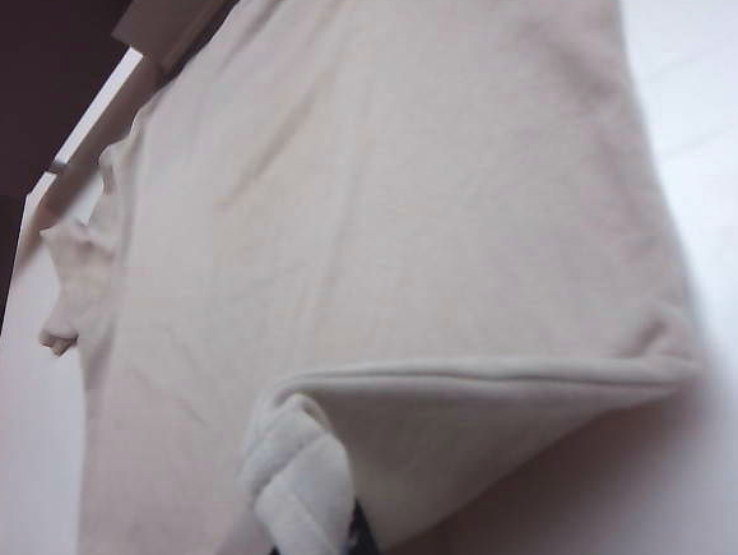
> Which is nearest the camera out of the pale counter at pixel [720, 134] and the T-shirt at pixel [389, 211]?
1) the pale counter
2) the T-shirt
1) the pale counter
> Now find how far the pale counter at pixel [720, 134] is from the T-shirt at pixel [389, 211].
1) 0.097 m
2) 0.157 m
2) 0.157 m
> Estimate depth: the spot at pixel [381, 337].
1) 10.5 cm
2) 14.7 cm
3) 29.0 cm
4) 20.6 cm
3) 29.0 cm
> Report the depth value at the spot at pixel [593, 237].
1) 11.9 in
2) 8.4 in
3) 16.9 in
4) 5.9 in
2) 8.4 in
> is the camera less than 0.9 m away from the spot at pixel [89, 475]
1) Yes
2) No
1) Yes
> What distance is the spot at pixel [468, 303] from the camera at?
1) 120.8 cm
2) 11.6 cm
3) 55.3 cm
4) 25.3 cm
4) 25.3 cm
